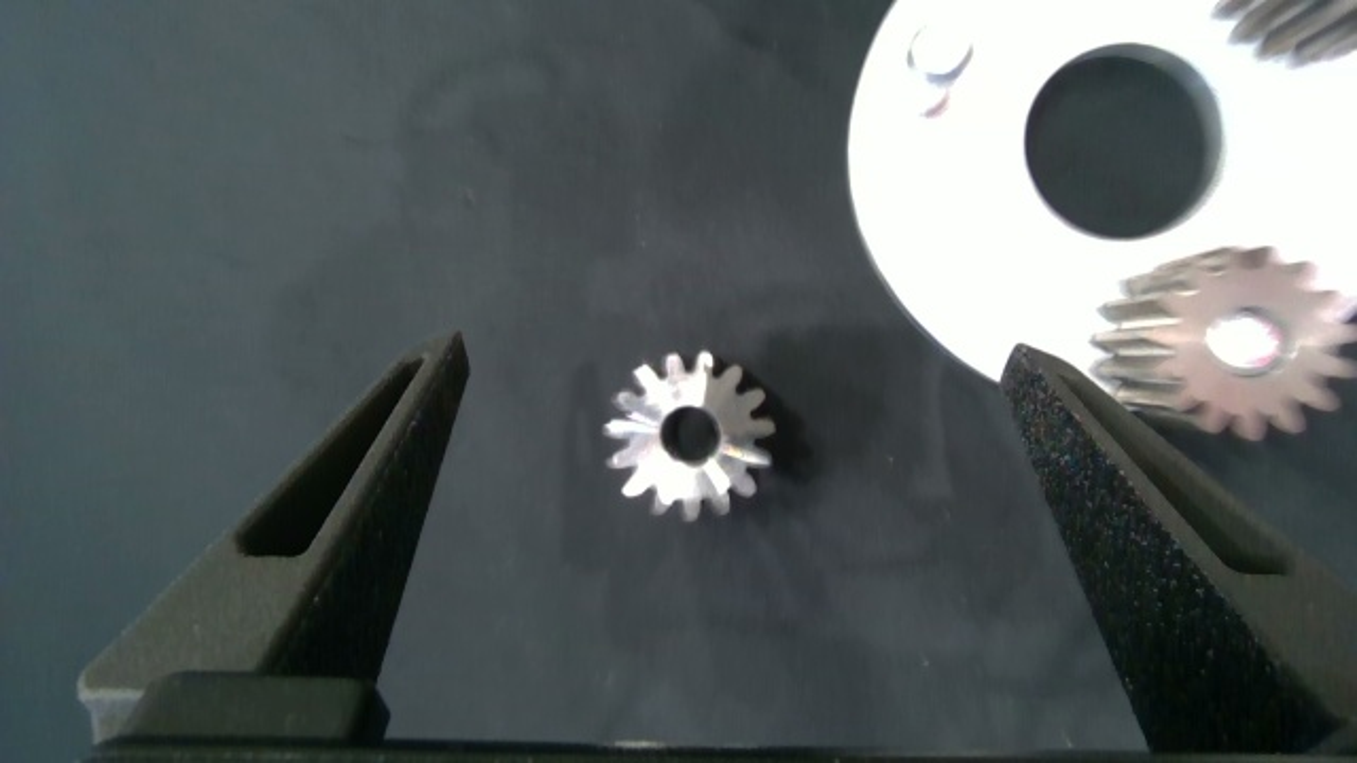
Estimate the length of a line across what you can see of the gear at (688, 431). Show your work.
Actual size ≈ 3.8 cm
Opposite edges: (679, 358), (699, 509)
Size in pixels = √((699 − 679)² + (509 − 358)²) = 152 px
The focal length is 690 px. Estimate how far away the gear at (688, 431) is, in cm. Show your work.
Depth = focal length × actual size ÷ size in pixels = 690 × 3.8 ÷ 152 = 17.2 cm
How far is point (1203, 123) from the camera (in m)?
0.18
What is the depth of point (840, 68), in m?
0.19
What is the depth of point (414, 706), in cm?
20.9
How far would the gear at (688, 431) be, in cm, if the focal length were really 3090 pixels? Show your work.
Depth = focal length × actual size ÷ size in pixels = 3090 × 3.8 ÷ 152 = 77.2 cm
